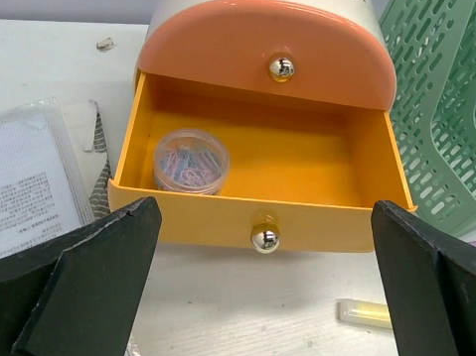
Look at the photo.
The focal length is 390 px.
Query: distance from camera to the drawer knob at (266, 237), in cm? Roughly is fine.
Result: 29cm
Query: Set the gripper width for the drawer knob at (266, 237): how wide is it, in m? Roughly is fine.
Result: 0.02m
